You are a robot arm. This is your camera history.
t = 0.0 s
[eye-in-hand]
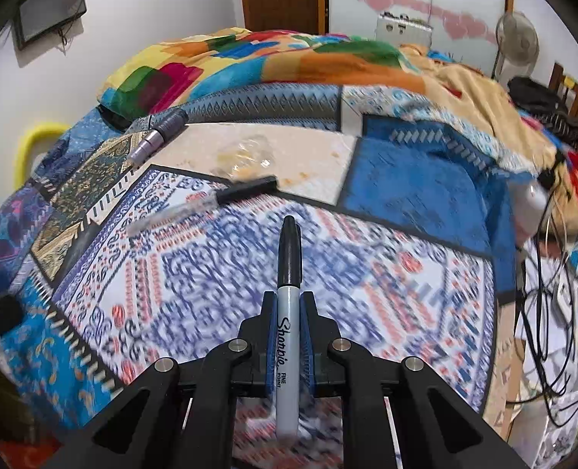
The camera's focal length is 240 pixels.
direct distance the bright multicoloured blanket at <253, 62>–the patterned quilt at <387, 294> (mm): 361
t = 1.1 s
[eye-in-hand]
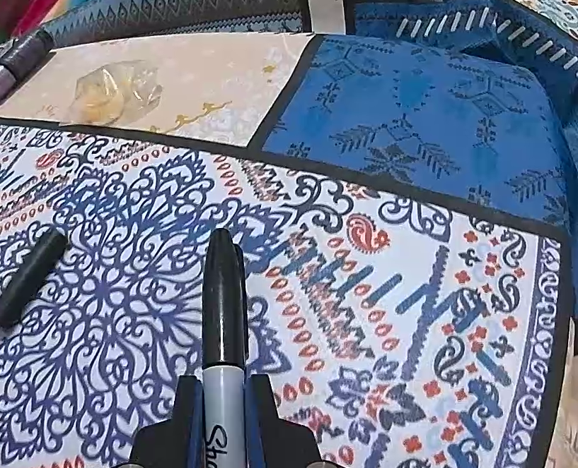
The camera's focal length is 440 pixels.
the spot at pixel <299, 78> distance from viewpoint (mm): 208
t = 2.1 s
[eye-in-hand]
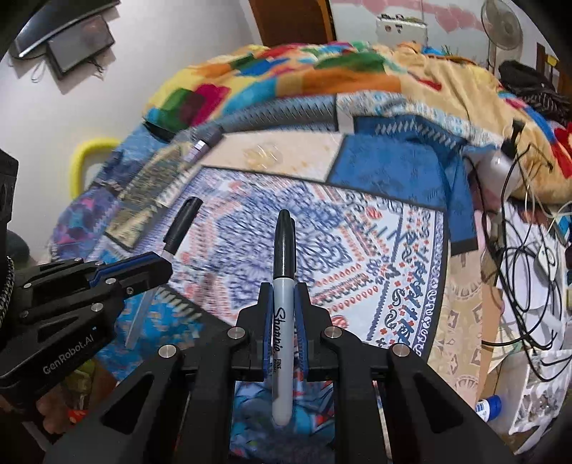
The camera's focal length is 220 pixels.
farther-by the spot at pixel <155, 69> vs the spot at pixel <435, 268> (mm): 843
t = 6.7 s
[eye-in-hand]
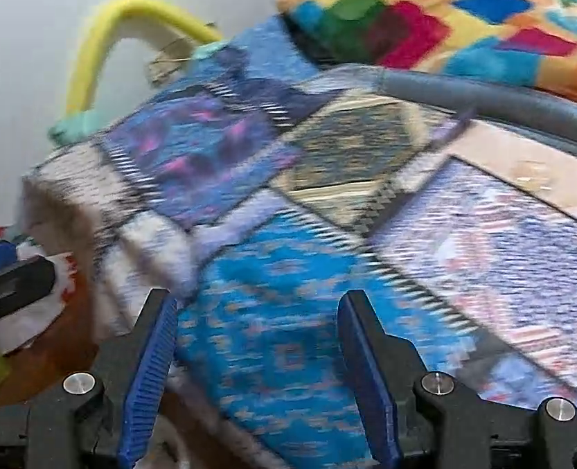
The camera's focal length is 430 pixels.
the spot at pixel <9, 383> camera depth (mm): 846
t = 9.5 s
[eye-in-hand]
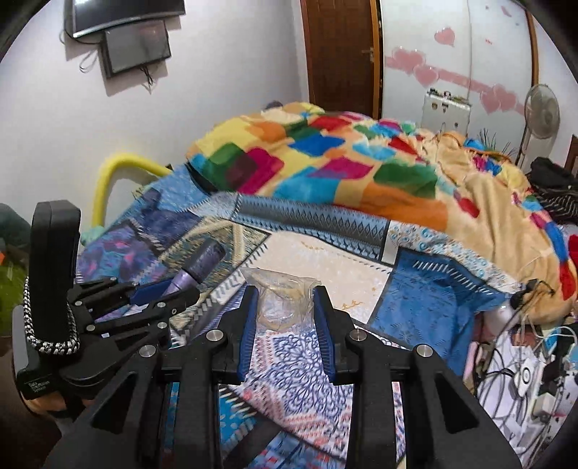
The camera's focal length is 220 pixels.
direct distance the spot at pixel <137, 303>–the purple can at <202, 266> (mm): 70
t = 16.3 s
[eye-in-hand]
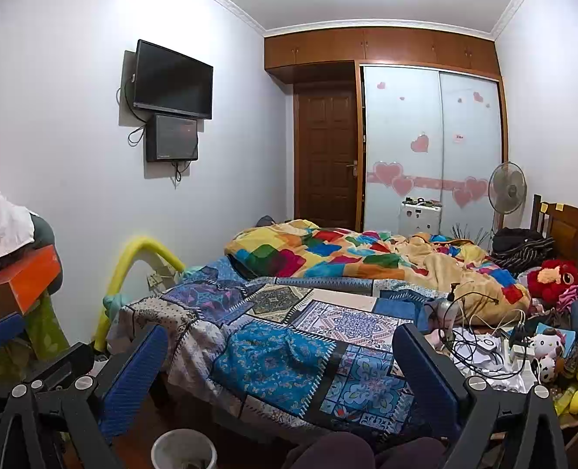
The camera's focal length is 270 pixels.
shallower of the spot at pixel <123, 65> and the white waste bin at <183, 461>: white waste bin at <183, 461>
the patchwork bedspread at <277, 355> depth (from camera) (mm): 585
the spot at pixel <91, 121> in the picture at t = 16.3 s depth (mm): 957
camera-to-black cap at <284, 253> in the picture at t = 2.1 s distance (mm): 127
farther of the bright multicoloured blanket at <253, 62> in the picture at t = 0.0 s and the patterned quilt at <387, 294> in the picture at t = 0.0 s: bright multicoloured blanket
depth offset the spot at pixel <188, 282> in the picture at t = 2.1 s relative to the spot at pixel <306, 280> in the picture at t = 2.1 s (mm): 27
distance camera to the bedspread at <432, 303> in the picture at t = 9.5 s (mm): 269
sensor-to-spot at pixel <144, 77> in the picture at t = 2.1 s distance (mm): 947
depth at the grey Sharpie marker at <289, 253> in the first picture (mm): 130
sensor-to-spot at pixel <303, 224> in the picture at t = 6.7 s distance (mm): 442
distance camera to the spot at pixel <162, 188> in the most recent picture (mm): 1504
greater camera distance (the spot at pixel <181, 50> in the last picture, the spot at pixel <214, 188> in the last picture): spot at pixel <214, 188> in the last picture
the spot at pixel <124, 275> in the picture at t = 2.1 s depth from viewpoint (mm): 107
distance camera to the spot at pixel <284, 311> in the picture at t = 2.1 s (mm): 110
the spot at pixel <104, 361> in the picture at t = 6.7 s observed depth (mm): 89
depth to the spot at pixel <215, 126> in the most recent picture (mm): 1917
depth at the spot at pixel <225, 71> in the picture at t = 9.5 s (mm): 1278
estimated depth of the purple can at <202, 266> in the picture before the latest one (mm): 190
